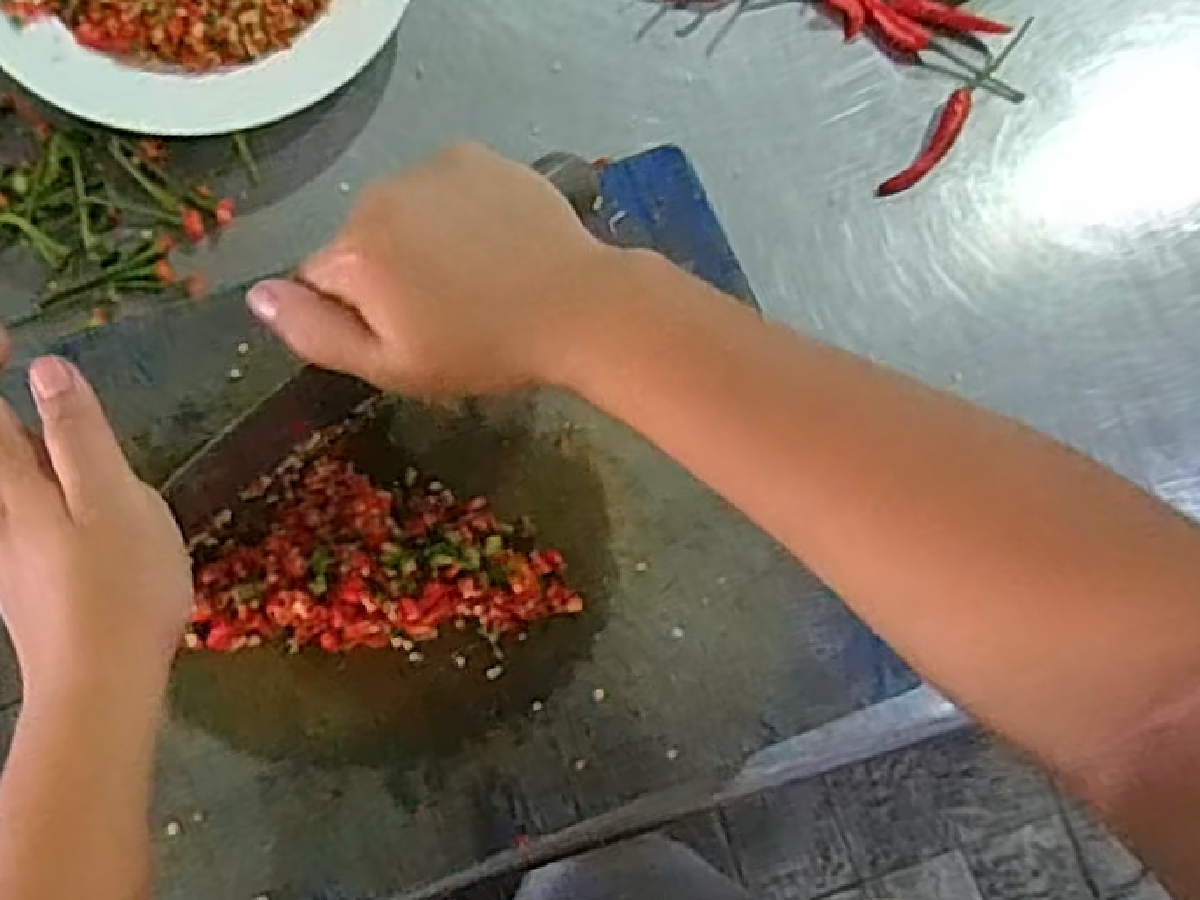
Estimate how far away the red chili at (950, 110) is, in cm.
48.0
